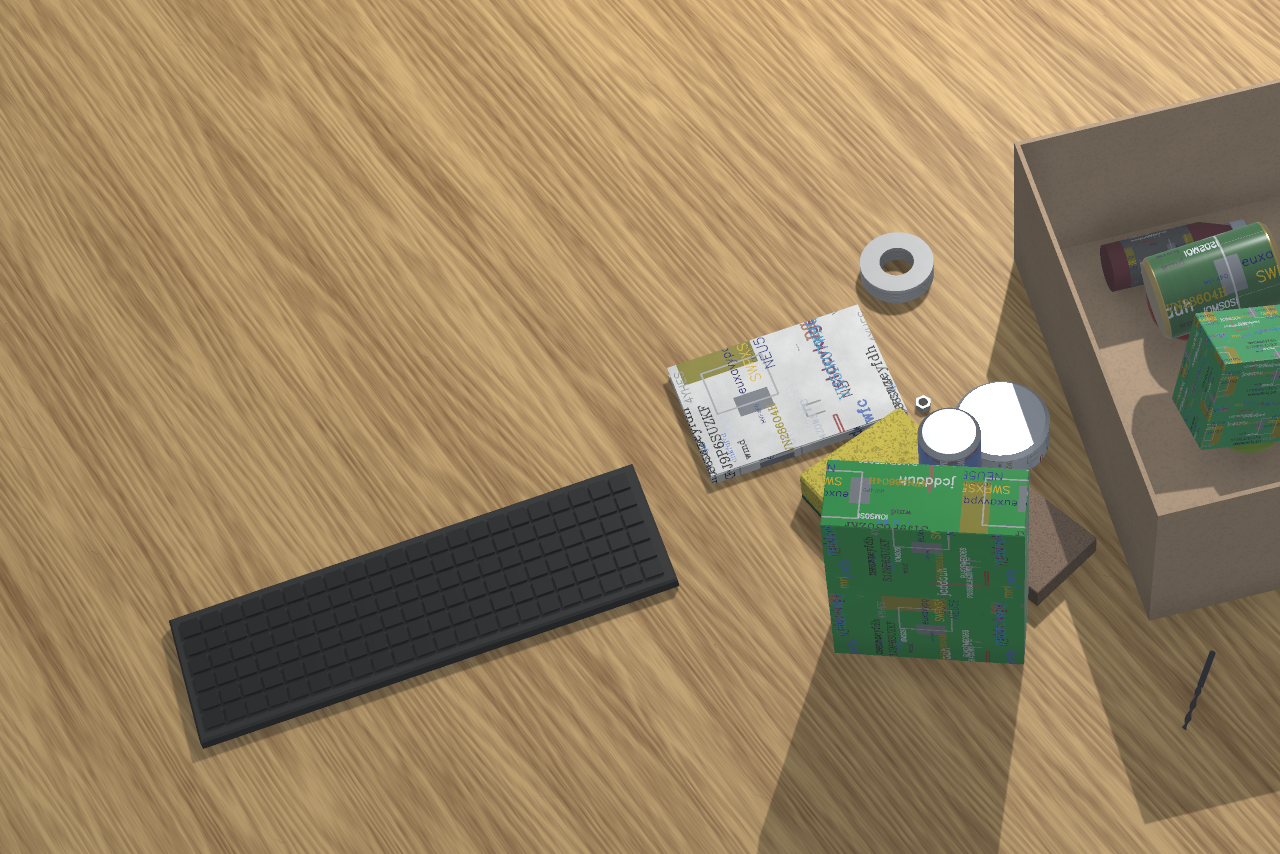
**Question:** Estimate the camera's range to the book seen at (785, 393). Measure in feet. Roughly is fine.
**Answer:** 8 ft.

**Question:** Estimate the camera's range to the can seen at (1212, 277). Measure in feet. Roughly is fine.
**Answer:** 7 ft.

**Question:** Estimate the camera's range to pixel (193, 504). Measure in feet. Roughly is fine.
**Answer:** 8 ft.

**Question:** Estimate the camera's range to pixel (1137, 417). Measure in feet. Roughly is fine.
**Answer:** 8 ft.

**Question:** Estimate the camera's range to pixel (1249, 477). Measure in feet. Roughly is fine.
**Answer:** 8 ft.

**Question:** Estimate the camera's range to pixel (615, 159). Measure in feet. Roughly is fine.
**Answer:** 9 ft.

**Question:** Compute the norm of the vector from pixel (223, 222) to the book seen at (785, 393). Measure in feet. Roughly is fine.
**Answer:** 2 ft.

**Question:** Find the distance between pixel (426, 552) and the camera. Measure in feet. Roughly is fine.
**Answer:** 8 ft.

